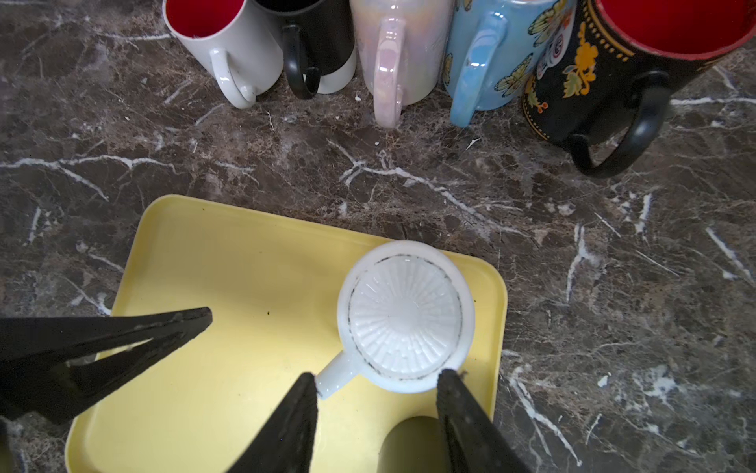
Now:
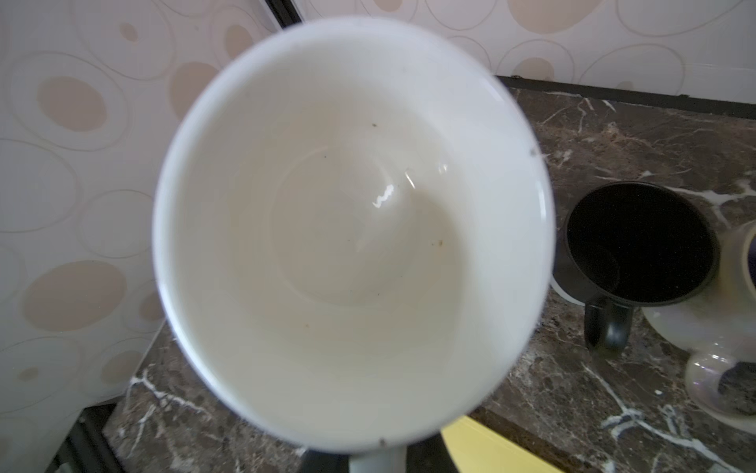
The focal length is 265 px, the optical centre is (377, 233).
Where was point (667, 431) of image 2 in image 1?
[381, 168]
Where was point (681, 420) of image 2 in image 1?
[390, 157]
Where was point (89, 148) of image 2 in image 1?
out of view
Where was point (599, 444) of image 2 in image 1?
[337, 193]
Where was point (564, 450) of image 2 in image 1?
[313, 207]
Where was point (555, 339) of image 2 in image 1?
[307, 126]
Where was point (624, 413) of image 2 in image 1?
[354, 165]
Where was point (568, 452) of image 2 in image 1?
[316, 207]
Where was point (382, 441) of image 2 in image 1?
moved
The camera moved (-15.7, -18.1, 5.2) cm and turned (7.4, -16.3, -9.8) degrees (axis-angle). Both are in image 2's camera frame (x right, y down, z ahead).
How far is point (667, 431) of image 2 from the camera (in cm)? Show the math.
Same point in image 1: (381, 168)
Lens distortion: small, but non-square pixels can throw off triangulation
Depth by eye ≈ 22.7 cm
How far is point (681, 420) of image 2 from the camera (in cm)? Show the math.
Same point in image 1: (390, 157)
Lens distortion: small, but non-square pixels can throw off triangulation
Depth by eye ≈ 22.6 cm
